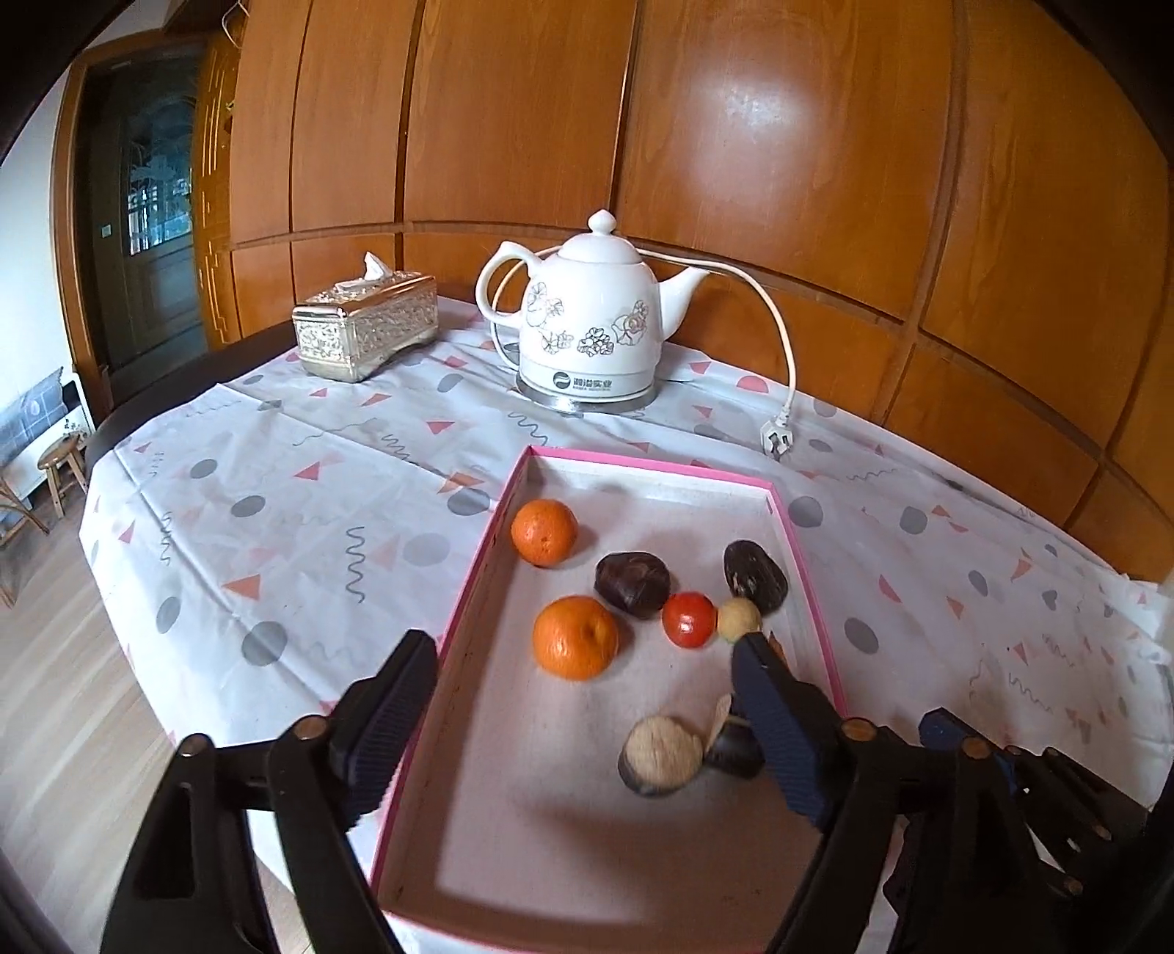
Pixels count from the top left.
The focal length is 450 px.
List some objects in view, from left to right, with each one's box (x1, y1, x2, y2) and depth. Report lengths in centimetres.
- silver tissue box: [292, 255, 438, 383], 42.5 cm
- pink-edged shallow box: [371, 447, 845, 954], 15.1 cm
- white ceramic electric kettle: [475, 210, 709, 408], 38.4 cm
- brown chestnut: [594, 551, 670, 619], 23.4 cm
- red cherry tomato: [661, 591, 717, 649], 22.2 cm
- small beige ball: [717, 597, 762, 643], 22.2 cm

